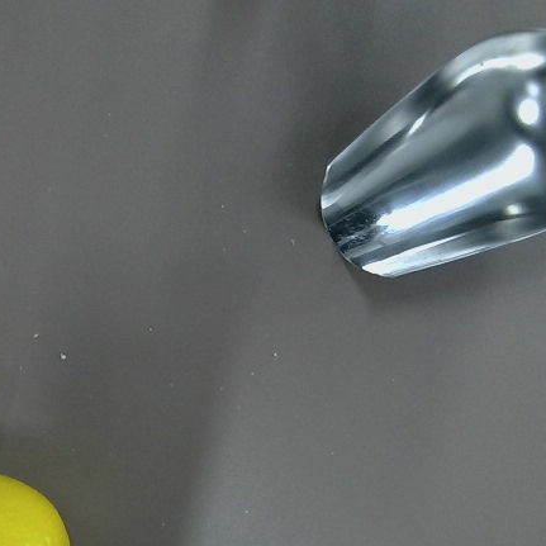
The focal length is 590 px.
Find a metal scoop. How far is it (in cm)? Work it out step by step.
Position in the image: (508, 142)
Endpoints: (454, 58), (515, 241)
Size in pixels = √((515 − 454)² + (241 − 58)²) = 193 px
Real size ≈ 9.6 cm
Distance = focal length × real size / size in pixels = 590 × 9.6 / 193 = 29.3 cm
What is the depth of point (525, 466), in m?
0.316
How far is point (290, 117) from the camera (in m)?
0.328
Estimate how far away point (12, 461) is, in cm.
33.1
